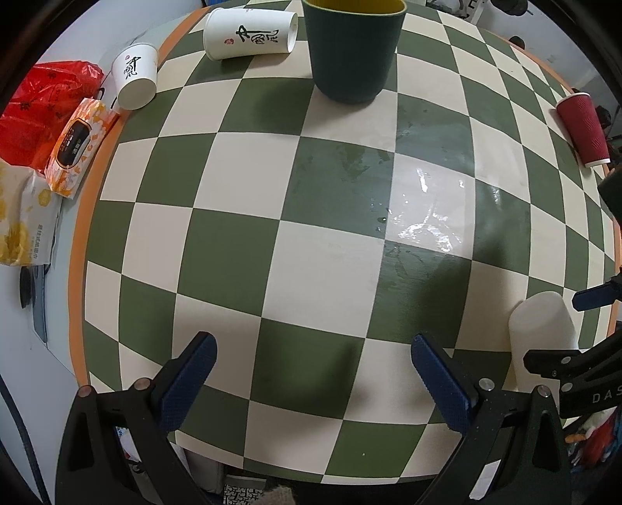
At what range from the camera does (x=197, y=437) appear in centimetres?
16.8

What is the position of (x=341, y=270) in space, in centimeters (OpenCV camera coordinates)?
(2.1, 0.5, 16.8)

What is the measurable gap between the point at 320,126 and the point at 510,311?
0.766ft

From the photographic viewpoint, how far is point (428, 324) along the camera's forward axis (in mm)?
162

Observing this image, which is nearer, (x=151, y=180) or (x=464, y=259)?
(x=464, y=259)

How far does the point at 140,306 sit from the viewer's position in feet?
0.582

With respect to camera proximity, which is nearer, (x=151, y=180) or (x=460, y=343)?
(x=460, y=343)

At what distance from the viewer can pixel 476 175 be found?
6.47 inches

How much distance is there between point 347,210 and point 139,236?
18.9cm

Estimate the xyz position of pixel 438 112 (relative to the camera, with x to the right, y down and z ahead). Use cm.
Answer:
(12.0, -14.4, 16.9)

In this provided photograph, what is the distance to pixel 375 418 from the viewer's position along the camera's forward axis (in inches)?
6.31

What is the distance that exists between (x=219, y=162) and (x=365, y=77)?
0.450 feet

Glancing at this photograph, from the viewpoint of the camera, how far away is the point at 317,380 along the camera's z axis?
16.5 centimetres

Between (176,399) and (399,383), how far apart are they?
0.516 ft

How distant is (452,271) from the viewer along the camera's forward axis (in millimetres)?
163

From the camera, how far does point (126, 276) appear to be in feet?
0.591
